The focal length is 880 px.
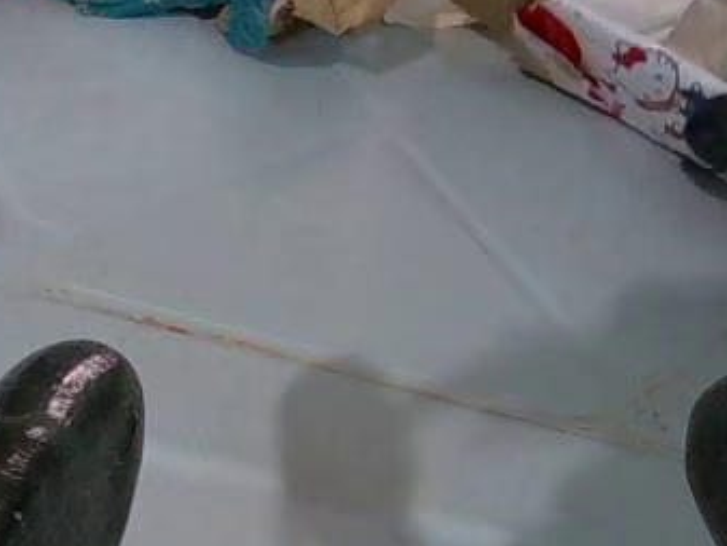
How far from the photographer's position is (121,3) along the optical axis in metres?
0.272

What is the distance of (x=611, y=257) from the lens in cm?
23.4

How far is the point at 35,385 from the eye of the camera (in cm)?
8.6

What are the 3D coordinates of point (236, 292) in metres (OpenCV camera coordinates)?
(-0.029, 0.005, 0.202)

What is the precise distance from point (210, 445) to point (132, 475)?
73 millimetres

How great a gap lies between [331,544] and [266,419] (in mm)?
28

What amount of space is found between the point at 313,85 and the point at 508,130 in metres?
0.061

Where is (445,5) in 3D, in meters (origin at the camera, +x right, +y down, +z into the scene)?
(0.029, -0.095, 0.318)

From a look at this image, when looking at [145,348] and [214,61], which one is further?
[214,61]

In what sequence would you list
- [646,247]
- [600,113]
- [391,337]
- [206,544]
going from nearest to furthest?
[206,544], [391,337], [646,247], [600,113]

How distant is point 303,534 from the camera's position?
168mm

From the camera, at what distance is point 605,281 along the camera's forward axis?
0.744 feet

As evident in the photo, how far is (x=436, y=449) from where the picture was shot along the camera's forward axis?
0.180 meters

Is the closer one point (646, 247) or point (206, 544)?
point (206, 544)

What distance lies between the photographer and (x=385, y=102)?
271 mm

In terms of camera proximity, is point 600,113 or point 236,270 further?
point 600,113

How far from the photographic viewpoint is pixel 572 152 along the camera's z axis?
0.268m

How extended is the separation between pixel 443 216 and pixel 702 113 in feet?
0.268

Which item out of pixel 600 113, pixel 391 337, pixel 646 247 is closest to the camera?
pixel 391 337

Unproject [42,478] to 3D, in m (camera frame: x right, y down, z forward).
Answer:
(-0.026, 0.017, 0.071)

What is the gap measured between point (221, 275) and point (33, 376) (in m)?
0.118

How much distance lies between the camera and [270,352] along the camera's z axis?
191 mm

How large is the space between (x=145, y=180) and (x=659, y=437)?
13.8 centimetres
